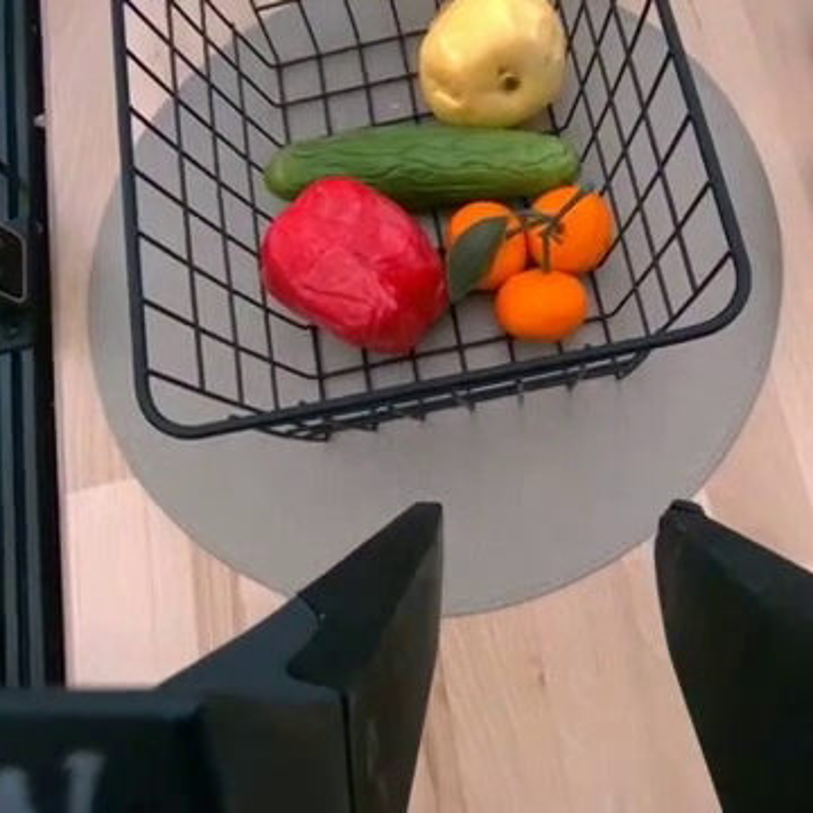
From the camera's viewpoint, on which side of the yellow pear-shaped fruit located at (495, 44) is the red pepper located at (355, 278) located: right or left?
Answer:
left
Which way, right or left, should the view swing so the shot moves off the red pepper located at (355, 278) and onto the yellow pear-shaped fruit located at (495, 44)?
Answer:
right
